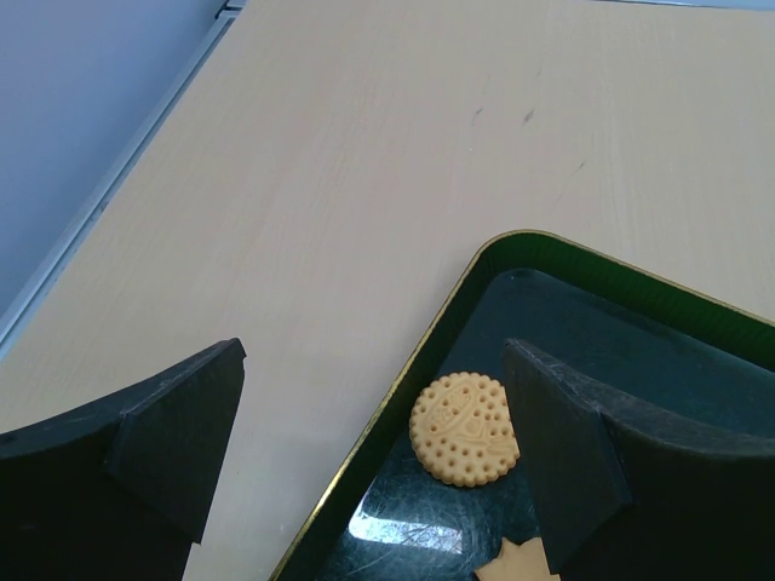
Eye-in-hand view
### To get the black tray at (644, 335) centred in the shot as soon as possible, should the camera turn right or left?
right

### If the camera were level and pointing due south, would the black tray at (644, 335) be toward the west or east?
west

### In the camera's view, which way, right or left, should the star-shaped cookie at (517, 562) be pushed to move it away from the gripper?
right

